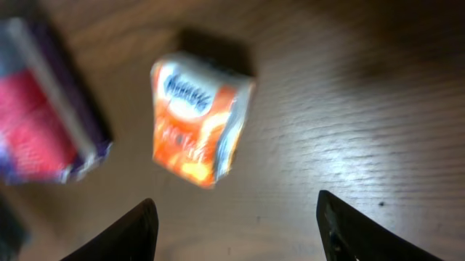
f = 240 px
For the orange pack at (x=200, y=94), what's the left/right correction for the gripper?
Answer: Close to 0.015 m left.
Looking down the gripper's axis, how far ahead of the tips is the orange pack?
Answer: Around 0.046 m to go.
In the image seen by the wrist camera, must the arm shift upward or downward to aim at the orange pack?
Answer: Up, in its own frame.
